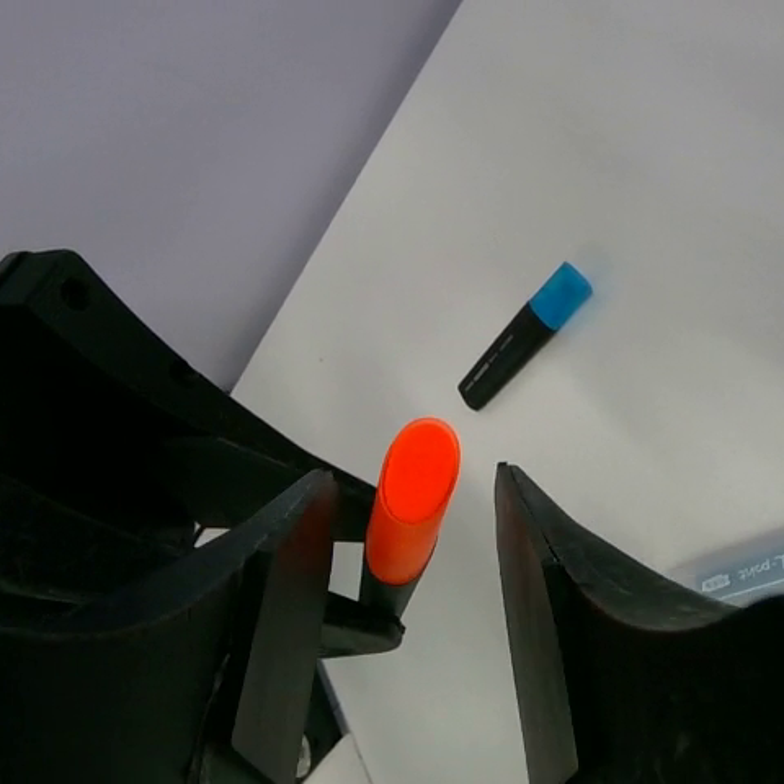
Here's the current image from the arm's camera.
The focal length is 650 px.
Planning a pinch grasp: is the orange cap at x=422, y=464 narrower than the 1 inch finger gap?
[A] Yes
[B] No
A
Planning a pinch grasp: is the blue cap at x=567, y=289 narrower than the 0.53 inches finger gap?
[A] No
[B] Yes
A
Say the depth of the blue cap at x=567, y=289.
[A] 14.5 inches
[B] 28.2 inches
A
